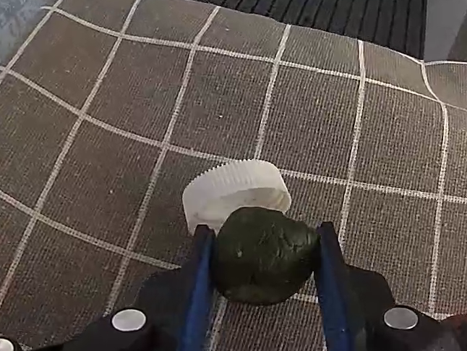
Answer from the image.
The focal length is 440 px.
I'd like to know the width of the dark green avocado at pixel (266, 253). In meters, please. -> 0.026 m
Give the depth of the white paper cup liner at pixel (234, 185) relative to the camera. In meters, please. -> 0.118 m
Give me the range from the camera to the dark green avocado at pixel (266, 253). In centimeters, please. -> 10.7 cm
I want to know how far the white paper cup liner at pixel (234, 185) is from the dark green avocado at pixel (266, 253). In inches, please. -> 0.8 in
